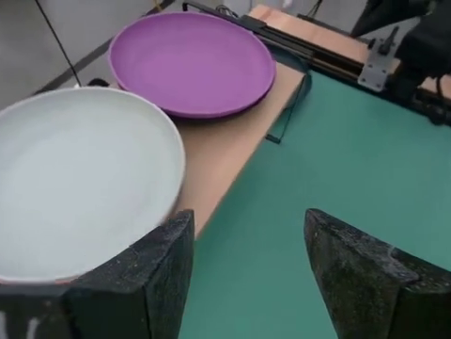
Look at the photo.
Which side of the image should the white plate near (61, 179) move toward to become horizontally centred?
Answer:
Right.
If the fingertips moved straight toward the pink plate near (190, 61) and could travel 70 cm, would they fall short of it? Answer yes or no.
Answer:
No.
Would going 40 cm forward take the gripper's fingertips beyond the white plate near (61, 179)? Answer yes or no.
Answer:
Yes.
